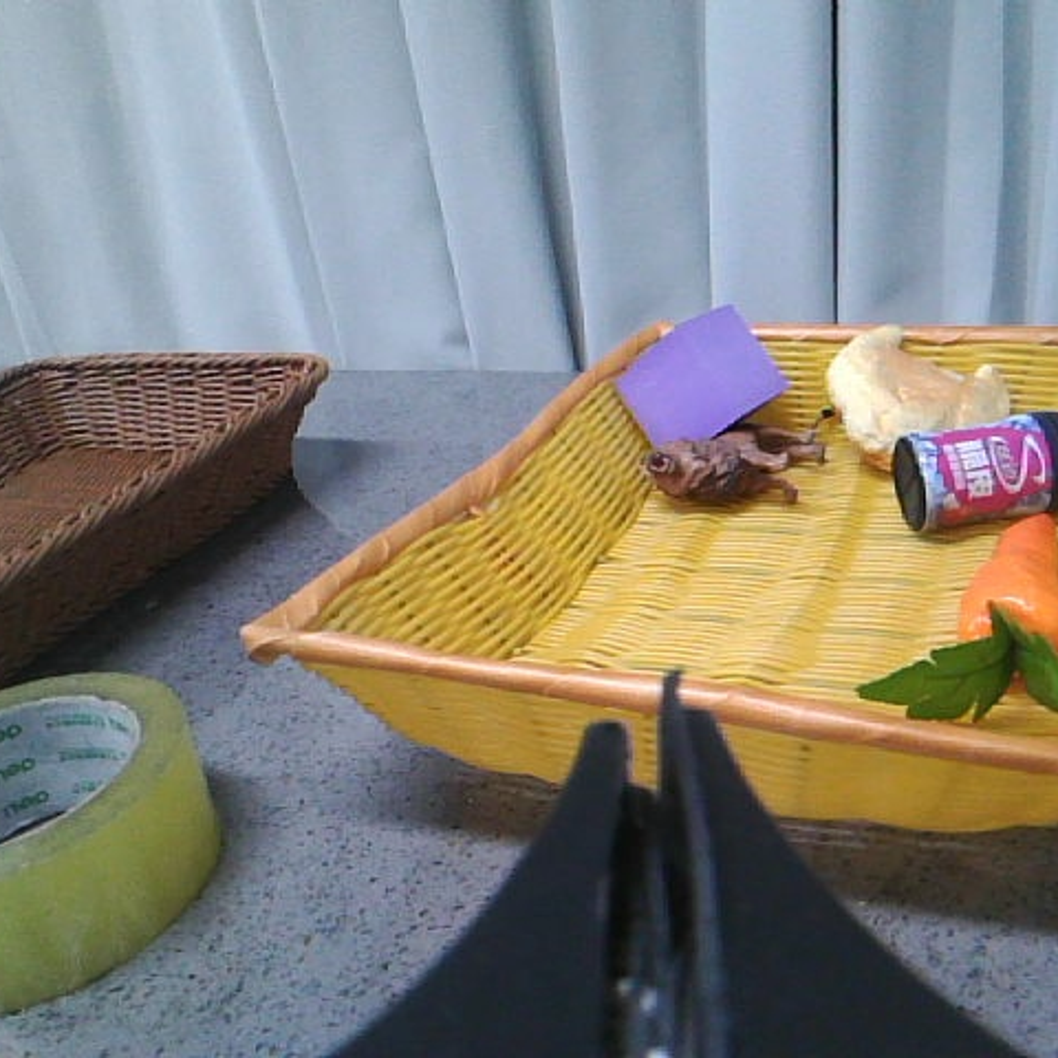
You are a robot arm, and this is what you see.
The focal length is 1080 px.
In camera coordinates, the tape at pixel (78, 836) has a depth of 32 cm.
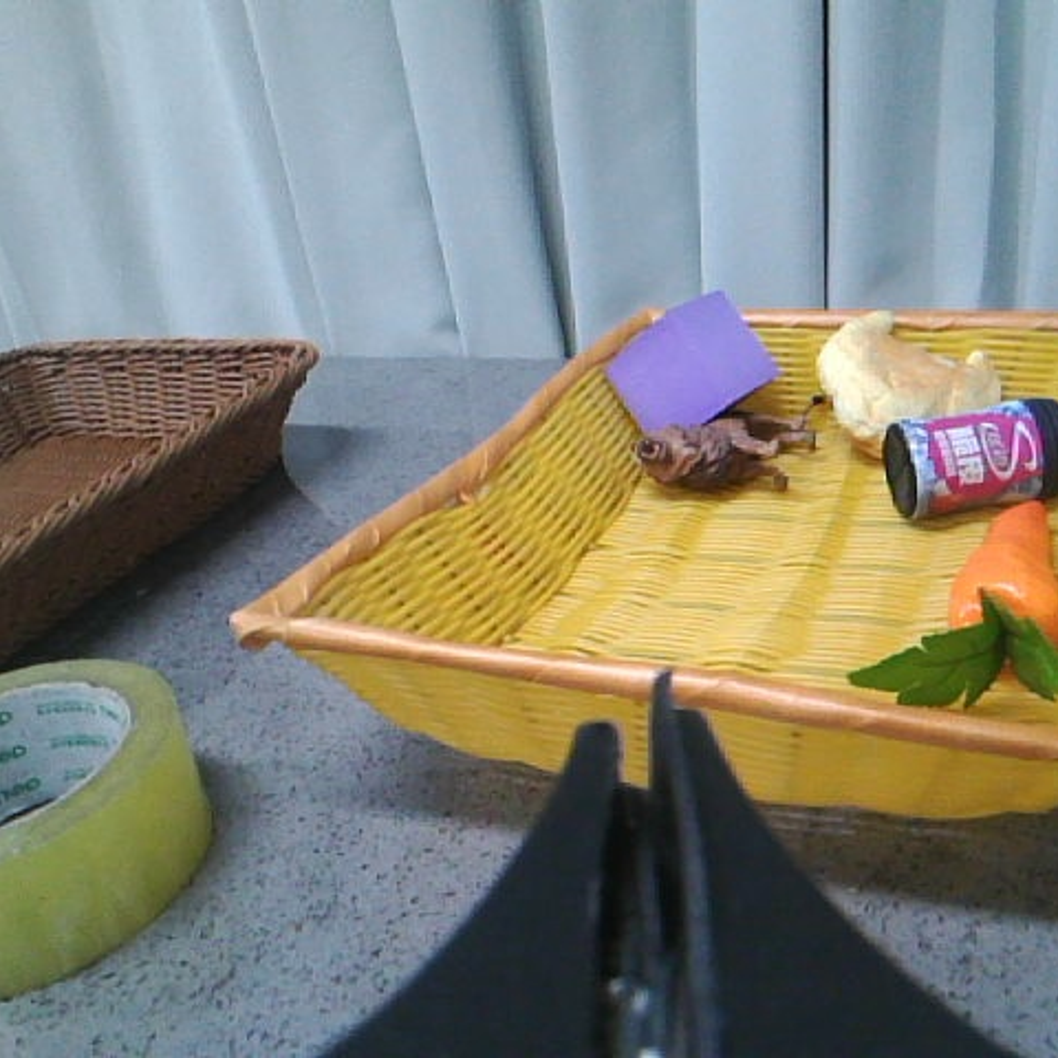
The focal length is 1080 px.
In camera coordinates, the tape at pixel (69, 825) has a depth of 32 cm.
